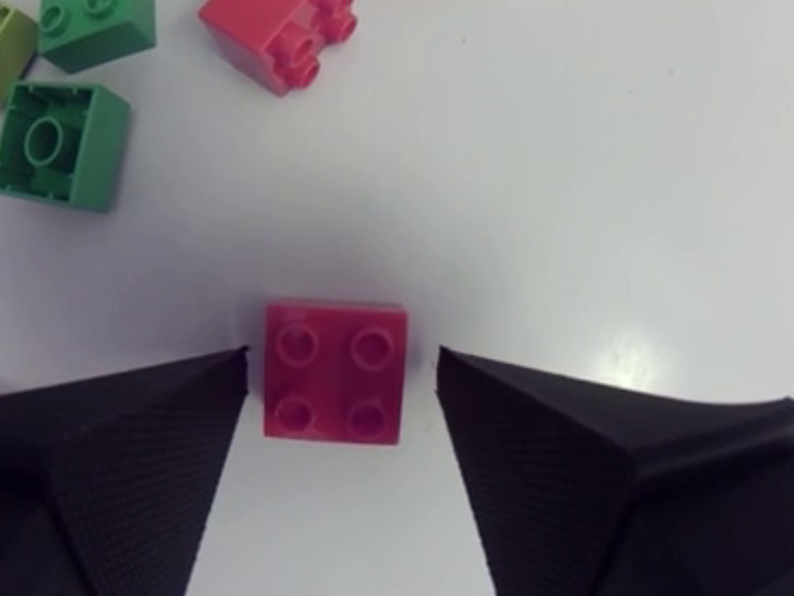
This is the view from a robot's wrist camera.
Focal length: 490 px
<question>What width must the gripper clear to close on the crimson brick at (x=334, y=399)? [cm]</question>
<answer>About 3 cm across.</answer>
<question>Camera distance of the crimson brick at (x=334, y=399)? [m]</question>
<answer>Somewhere near 0.11 m.</answer>
